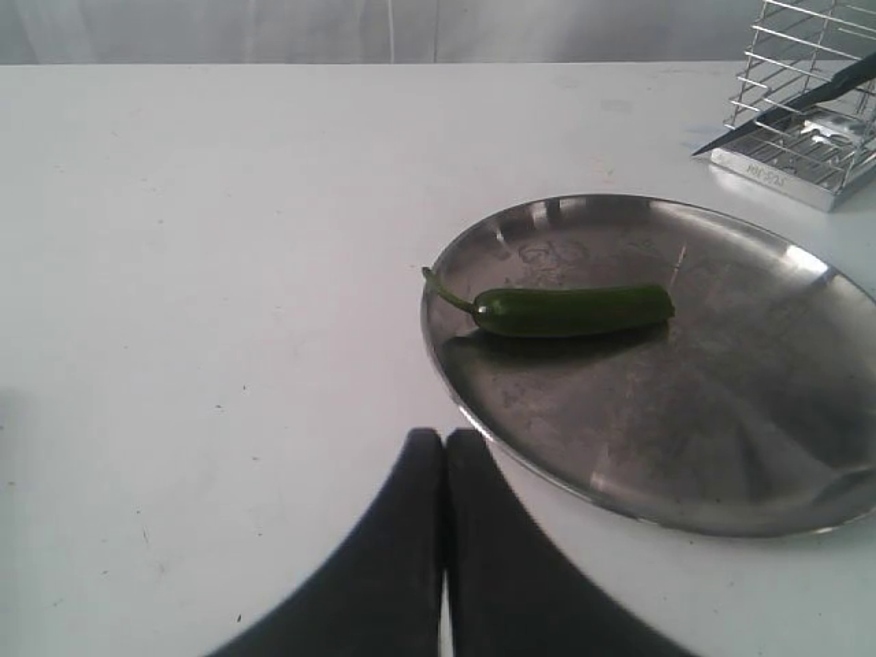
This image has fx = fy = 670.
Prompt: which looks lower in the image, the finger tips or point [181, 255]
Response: the finger tips

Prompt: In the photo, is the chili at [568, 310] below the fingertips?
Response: no

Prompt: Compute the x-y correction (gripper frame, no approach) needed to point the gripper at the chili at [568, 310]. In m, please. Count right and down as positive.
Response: [0.069, 0.059]

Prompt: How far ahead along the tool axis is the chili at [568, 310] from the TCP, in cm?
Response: 23.1

